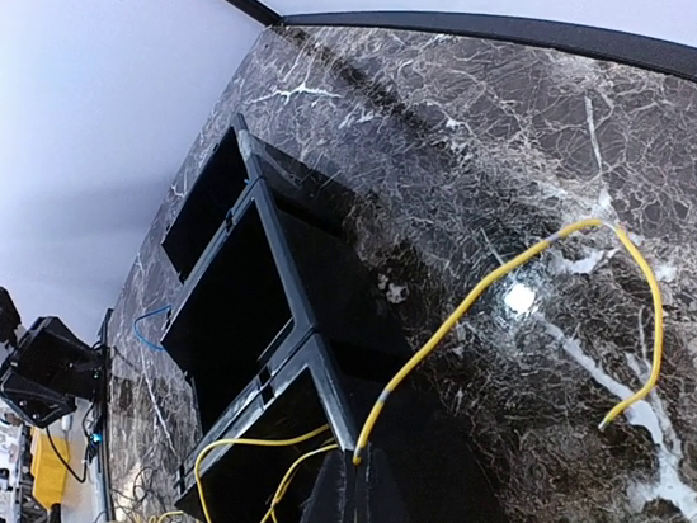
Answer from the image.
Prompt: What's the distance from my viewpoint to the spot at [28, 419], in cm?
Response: 33.5

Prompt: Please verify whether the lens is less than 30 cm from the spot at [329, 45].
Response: No

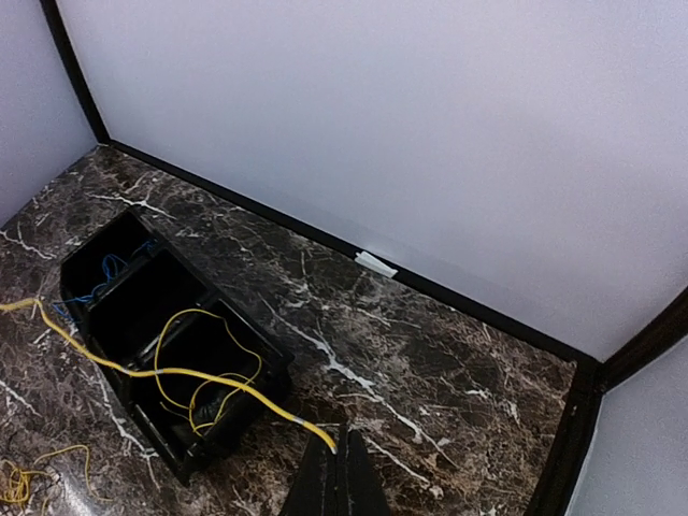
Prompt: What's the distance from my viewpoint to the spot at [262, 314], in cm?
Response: 46.9

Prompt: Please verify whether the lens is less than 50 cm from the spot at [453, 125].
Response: Yes

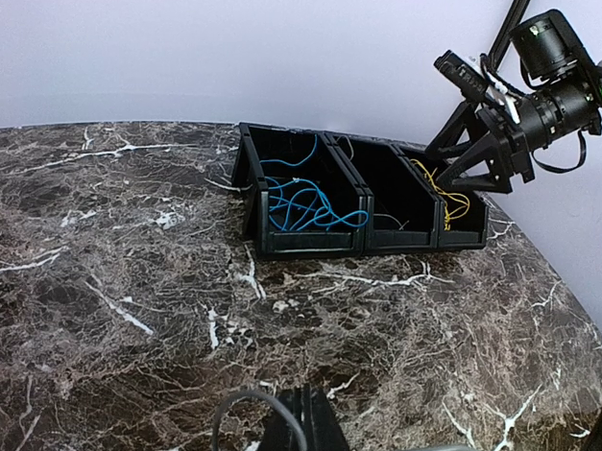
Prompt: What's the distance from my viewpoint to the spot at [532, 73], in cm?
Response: 26.3

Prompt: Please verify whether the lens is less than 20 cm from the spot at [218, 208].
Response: No

